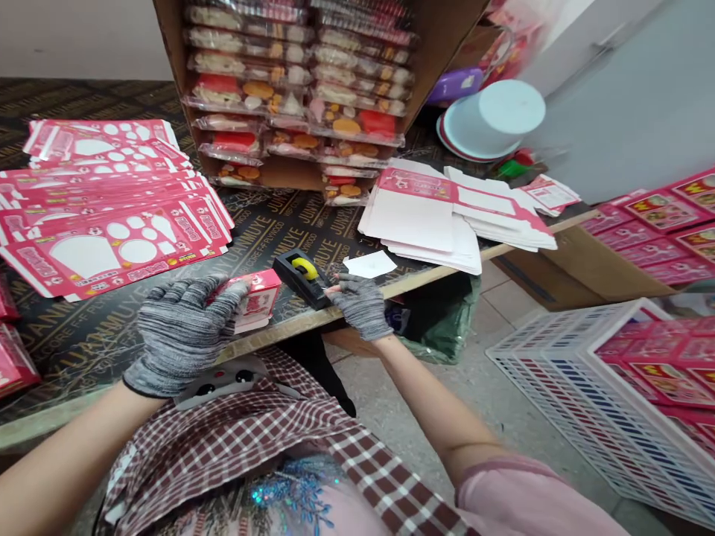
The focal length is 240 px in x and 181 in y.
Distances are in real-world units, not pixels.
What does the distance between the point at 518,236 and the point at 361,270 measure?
0.474 meters

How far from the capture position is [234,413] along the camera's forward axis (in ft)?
0.990

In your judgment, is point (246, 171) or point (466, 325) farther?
point (466, 325)

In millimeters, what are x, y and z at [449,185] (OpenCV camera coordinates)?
(245, -308, 753)

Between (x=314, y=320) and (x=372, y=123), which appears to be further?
(x=372, y=123)

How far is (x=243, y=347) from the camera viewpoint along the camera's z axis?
346mm

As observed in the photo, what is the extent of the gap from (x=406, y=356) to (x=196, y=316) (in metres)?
0.297

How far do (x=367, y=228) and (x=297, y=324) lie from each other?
0.339 metres

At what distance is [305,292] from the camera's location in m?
0.431

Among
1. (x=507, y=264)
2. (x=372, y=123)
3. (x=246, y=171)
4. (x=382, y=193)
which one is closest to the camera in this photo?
(x=372, y=123)

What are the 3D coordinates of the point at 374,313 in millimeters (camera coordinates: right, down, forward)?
(21, 85, 356)

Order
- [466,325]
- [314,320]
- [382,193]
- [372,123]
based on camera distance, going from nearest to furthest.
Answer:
[314,320]
[372,123]
[382,193]
[466,325]

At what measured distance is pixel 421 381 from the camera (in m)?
0.358

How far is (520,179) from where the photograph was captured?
1062 mm

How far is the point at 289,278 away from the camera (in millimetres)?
431

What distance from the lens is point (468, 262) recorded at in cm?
64.2

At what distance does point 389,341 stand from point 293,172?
1.904 ft

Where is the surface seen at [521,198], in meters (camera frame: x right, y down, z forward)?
(0.510, -0.300, 0.931)

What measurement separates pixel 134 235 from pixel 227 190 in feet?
0.879

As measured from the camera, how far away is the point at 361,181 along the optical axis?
68.3 cm

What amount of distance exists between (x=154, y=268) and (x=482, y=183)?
37.19 inches

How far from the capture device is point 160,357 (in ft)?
0.536

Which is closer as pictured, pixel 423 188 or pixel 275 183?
pixel 275 183
